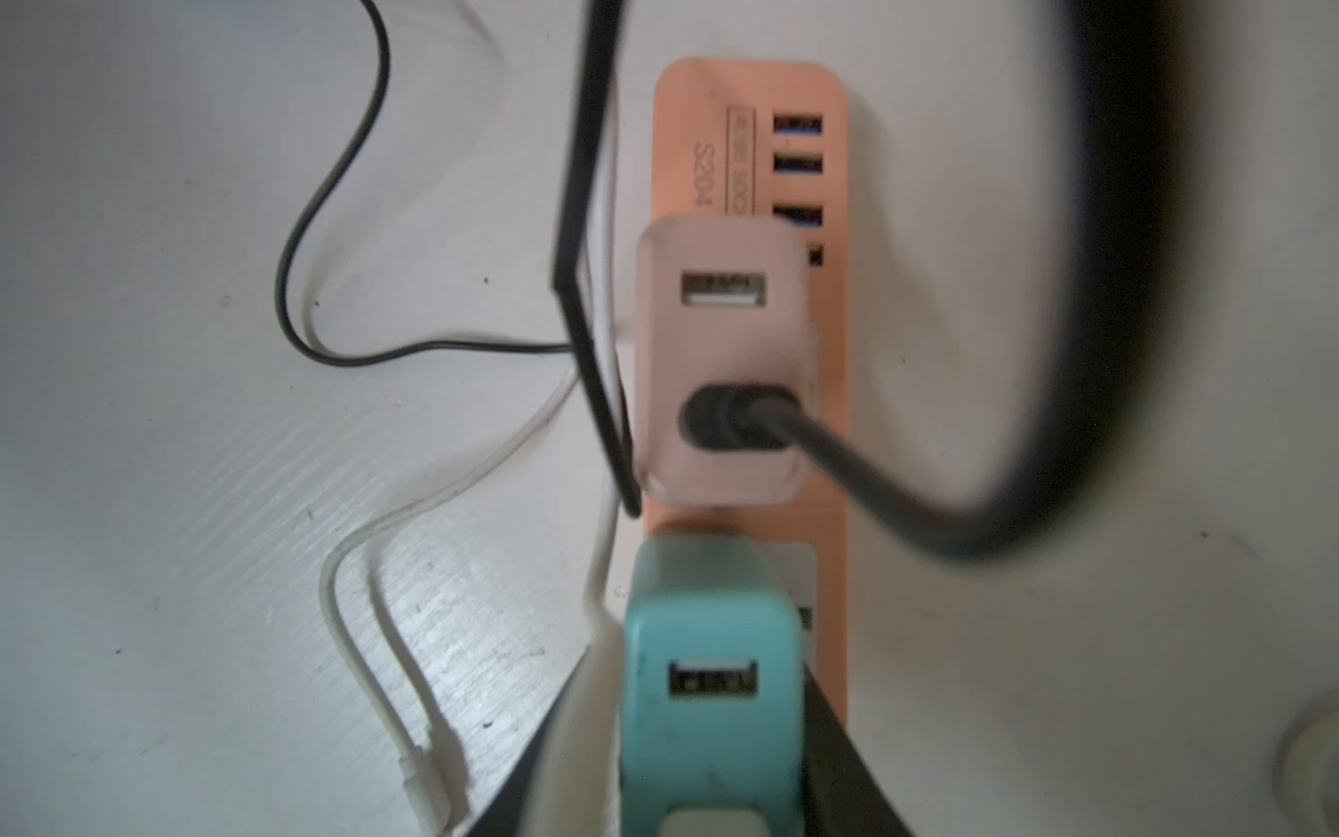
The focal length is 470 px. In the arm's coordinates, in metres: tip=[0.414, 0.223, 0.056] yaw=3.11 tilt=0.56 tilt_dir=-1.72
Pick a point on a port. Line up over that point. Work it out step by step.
Port: pixel (727, 678)
Where the gripper would land: (683, 677)
Offset right in the image ≈ 0.005 m
Offset up in the image ≈ 0.012 m
Image right, in the arm's axes = (cos(yaw), sin(yaw)) = (cos(3.11), sin(3.11)) = (-1.000, 0.032)
Image up, in the arm's axes = (-sin(yaw), cos(yaw)) = (-0.032, -1.000)
Move = offset right · image right + offset up · image up = 0.005 · (-1.000, 0.032) + 0.012 · (-0.032, -1.000) = (-0.005, -0.012) m
New position = tip + move = (0.414, 0.223) + (-0.005, -0.012) = (0.409, 0.211) m
Length of the move = √((-0.005)² + (-0.012)²) = 0.013 m
Lined up already (within 0.02 m)? 0.013 < 0.02, so yes
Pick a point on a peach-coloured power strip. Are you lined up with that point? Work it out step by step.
Peach-coloured power strip: pixel (750, 120)
Where the gripper would land: (683, 677)
Offset right in the image ≈ 0.017 m
Offset up in the image ≈ 0.120 m
Image right, in the arm's axes = (cos(yaw), sin(yaw)) = (cos(3.11), sin(3.11)) = (-1.000, 0.032)
Image up, in the arm's axes = (-sin(yaw), cos(yaw)) = (-0.032, -1.000)
Move = offset right · image right + offset up · image up = 0.017 · (-1.000, 0.032) + 0.120 · (-0.032, -1.000) = (-0.021, -0.119) m
New position = tip + move = (0.414, 0.223) + (-0.021, -0.119) = (0.393, 0.104) m
Length of the move = √((-0.021)² + (-0.119)²) = 0.121 m
Lined up (within 0.02 m)? 0.121 ≥ 0.02, so no
